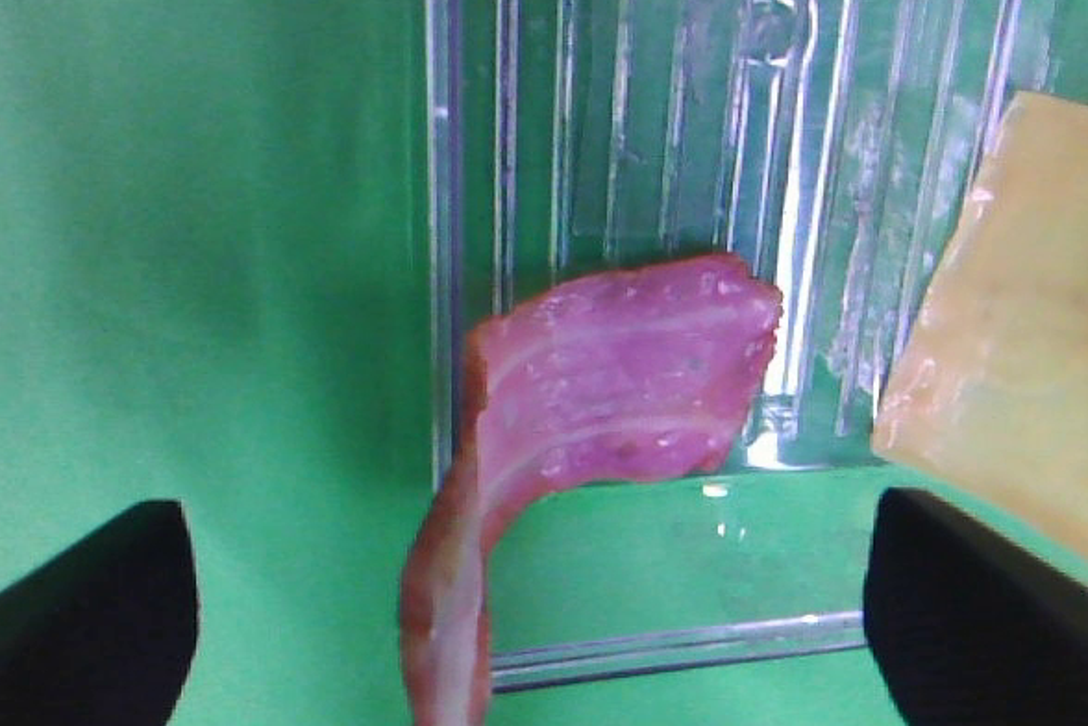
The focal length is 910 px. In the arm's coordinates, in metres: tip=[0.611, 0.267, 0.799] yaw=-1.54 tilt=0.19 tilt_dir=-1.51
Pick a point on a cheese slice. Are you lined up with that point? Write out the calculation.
Cheese slice: at (1003, 400)
Going straight down, the gripper lands at: (477, 410)
Gap right in the image ≈ 0.108 m
Gap up in the image ≈ -0.006 m
Image right, in the arm's axes = (cos(yaw), sin(yaw)) = (cos(-1.54), sin(-1.54)) = (0.031, -1.000)
Image up, in the arm's axes = (-sin(yaw), cos(yaw)) = (1.000, 0.031)
Move = gap right * image right + gap up * image up = 0.108 * (0.031, -1.000) + (-0.006) * (1.000, 0.031) = (-0.003, -0.108) m
Target = tip + move = (0.611, 0.267) + (-0.003, -0.108) = (0.608, 0.159) m
Distance to move = sqrt((-0.003)^2 + (-0.108)^2) = 0.108 m
Lined up (within 0.02 m)? 0.108 >= 0.02, so no
